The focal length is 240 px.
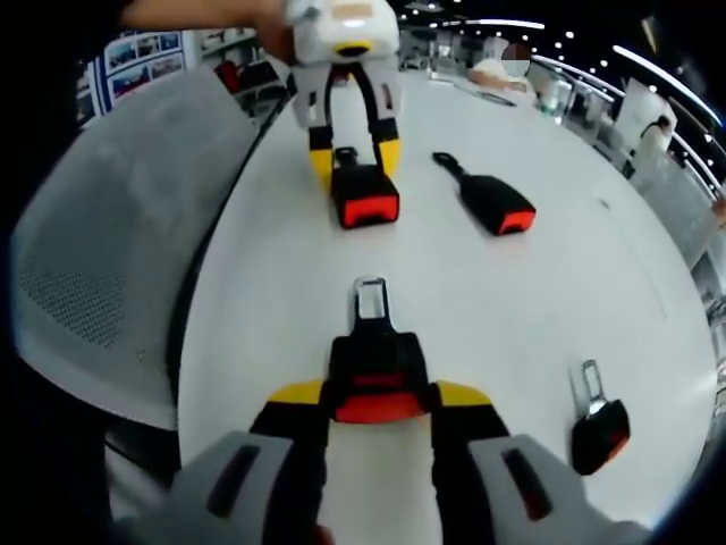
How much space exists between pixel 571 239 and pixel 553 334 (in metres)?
0.146

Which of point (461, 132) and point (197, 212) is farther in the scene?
point (461, 132)

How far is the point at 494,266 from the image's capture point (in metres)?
0.180

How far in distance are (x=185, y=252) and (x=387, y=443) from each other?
236mm

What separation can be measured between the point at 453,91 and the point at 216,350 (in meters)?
0.998

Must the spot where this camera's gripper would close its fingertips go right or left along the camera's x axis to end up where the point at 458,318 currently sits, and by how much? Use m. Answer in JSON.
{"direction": "right", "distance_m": 0.056}

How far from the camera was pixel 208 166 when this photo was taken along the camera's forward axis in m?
0.223

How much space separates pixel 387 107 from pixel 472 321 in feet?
0.612

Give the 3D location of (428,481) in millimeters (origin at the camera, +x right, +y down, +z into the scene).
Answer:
(32, 113, 95)

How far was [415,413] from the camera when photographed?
104mm

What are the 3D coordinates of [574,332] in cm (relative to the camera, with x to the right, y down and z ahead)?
(17.2, 4.5, 14.5)

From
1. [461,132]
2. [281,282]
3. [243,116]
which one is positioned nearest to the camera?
[281,282]

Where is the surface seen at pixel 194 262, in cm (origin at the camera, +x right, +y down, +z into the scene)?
(-17.4, -1.6, 19.1)

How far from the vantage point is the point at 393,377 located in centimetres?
10.8

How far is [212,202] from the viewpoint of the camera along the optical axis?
229 mm

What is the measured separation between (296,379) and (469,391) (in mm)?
96

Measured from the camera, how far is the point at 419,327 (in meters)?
0.150

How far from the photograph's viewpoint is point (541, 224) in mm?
218

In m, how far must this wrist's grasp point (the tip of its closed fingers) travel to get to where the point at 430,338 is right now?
0.046

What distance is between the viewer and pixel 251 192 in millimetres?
235

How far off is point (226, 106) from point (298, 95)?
0.753 feet

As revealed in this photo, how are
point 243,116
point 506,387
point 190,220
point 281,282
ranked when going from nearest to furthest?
point 506,387, point 281,282, point 190,220, point 243,116

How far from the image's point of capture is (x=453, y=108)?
1.534 feet

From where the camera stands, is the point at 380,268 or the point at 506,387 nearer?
the point at 506,387

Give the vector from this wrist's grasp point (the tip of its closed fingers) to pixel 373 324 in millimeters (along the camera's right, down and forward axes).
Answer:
(-2, -35, 12)

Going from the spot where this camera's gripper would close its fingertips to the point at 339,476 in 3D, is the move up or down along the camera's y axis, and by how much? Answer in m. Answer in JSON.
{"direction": "down", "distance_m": 0.046}

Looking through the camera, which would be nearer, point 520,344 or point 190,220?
point 520,344
